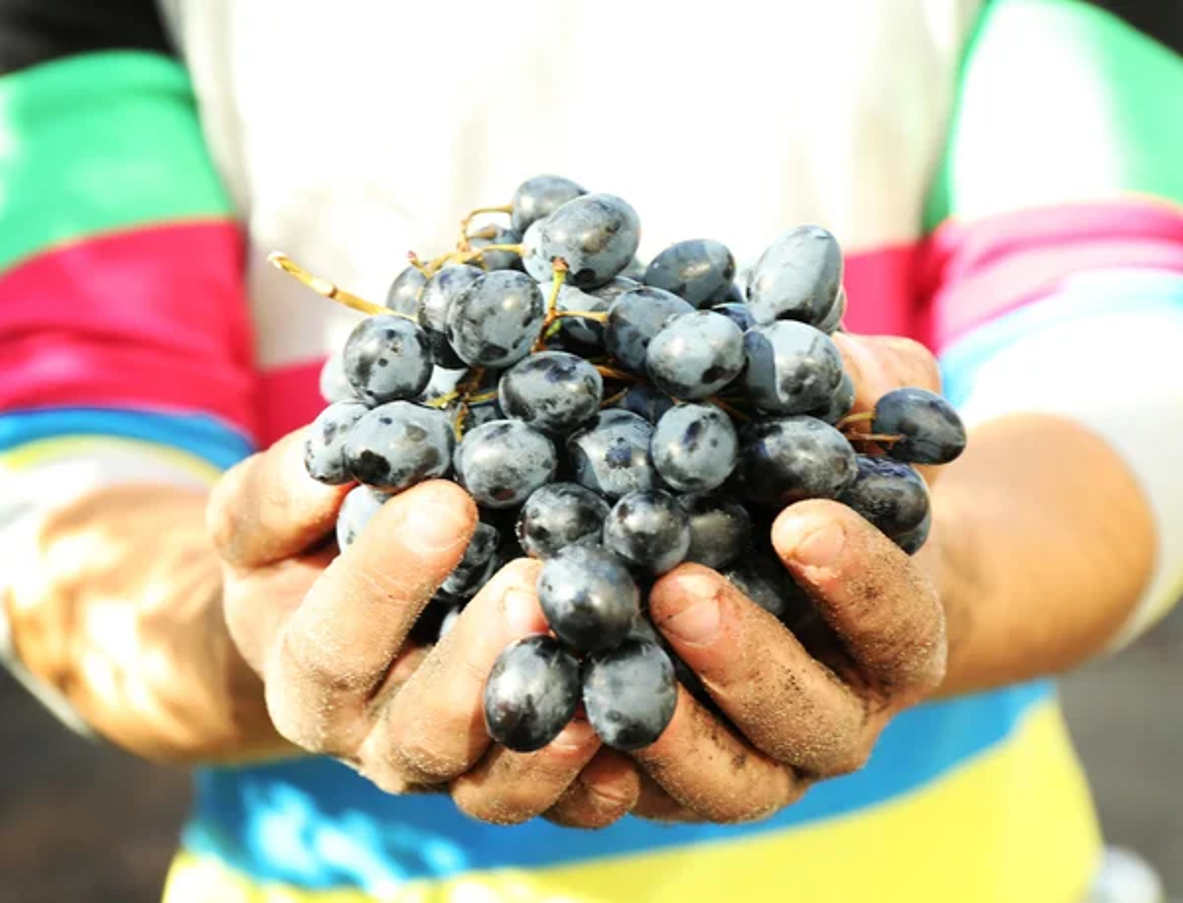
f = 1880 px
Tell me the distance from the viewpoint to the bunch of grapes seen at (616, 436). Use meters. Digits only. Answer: 0.458
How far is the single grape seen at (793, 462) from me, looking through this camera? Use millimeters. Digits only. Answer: 452
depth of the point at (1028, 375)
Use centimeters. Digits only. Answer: 64.0
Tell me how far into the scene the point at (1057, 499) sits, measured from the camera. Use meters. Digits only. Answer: 0.610
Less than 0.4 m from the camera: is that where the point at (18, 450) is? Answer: no
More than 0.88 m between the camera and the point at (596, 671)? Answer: no
